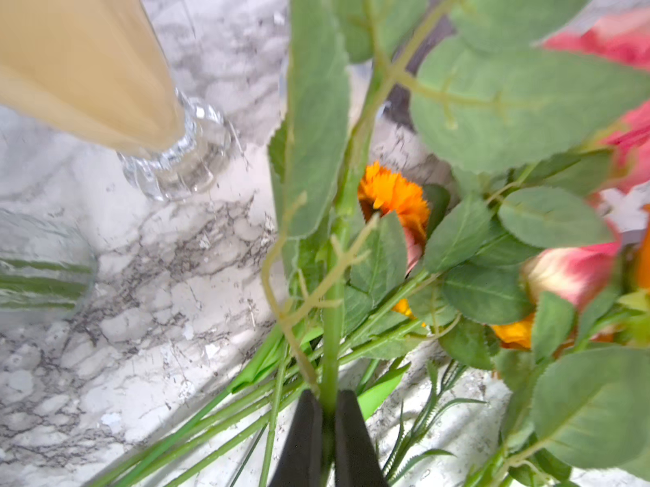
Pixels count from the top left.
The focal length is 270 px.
Which is the more faraway one, the spot at (x=503, y=435) or the spot at (x=96, y=390)?
(1) the spot at (x=96, y=390)
(2) the spot at (x=503, y=435)
(1) the spot at (x=96, y=390)
Distance of the spot at (x=377, y=370) relative to the spot at (x=489, y=200)?
(1) 5 inches
(2) 10 inches
(3) 2 inches
(1) 5 inches
How much more depth does the spot at (x=489, y=200) have than the spot at (x=581, y=232)?
(1) 1 inch
(2) 3 inches
(3) 2 inches
(1) 1 inch
